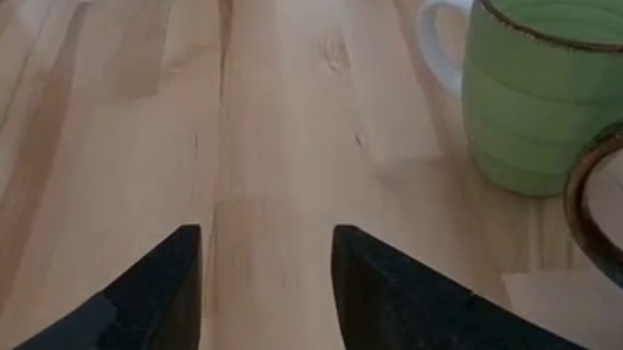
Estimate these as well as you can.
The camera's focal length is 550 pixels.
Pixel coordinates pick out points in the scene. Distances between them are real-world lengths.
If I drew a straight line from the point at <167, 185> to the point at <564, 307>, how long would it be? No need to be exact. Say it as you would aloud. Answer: eight inches
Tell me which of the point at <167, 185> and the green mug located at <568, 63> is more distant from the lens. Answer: the point at <167, 185>
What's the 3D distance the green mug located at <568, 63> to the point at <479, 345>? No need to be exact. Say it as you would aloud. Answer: eight inches
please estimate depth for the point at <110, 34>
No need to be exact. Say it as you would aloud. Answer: seventeen inches
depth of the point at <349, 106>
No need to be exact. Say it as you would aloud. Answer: fourteen inches
